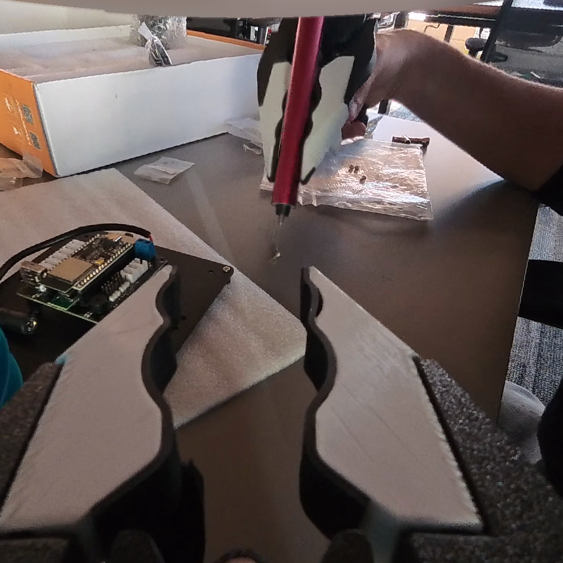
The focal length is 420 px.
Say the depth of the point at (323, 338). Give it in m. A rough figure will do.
0.10
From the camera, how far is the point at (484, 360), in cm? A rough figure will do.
26
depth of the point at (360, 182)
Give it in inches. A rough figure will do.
18
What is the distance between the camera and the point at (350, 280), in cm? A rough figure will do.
32
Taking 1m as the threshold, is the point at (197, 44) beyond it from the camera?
Nope.
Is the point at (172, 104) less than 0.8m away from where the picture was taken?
Yep.
